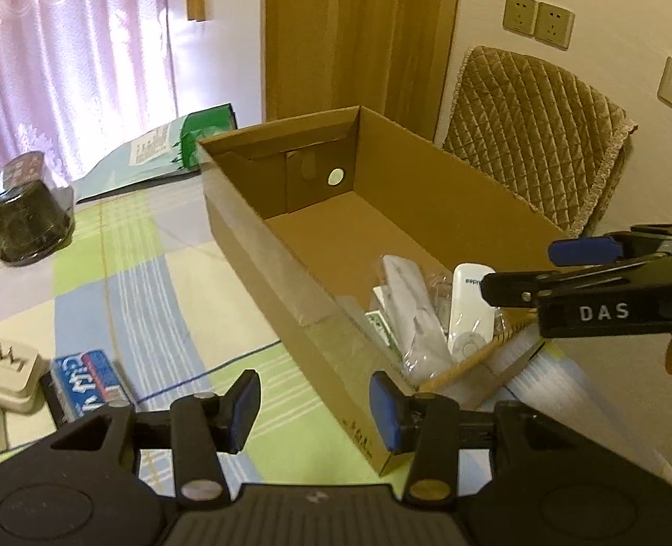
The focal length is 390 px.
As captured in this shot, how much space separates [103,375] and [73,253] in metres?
0.231

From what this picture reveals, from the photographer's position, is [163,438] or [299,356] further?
[299,356]

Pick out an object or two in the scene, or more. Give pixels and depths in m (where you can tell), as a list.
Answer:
- plug adapter [8,374]: 0.242 m
- white Midea remote [470,306]: 0.316 m
- clear bag [410,311]
- green folder [159,155]: 0.520 m
- blue packet [86,384]: 0.251 m
- dark lidded container [31,223]: 0.382 m

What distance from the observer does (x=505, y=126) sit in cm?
73.7

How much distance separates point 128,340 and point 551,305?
35.0cm

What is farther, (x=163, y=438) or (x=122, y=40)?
(x=122, y=40)

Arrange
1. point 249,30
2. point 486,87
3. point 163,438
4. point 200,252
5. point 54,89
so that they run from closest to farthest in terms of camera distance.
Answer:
point 163,438 < point 200,252 < point 249,30 < point 486,87 < point 54,89

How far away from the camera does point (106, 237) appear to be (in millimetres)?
440

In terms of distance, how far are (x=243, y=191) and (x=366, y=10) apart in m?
0.515

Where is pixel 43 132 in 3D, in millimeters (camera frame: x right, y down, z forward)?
(-1047, -521, 1048)

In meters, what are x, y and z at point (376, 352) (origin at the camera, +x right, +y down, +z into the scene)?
(0.021, 0.040, 0.192)

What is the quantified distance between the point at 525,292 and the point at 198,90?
3.763 feet

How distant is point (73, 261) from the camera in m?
0.403

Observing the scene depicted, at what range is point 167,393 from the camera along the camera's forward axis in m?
0.299

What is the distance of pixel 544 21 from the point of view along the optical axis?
598 mm

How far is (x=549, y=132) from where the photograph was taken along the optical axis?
65.4 centimetres

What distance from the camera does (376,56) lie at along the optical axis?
2.426 ft

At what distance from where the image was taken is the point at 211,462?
0.067 meters
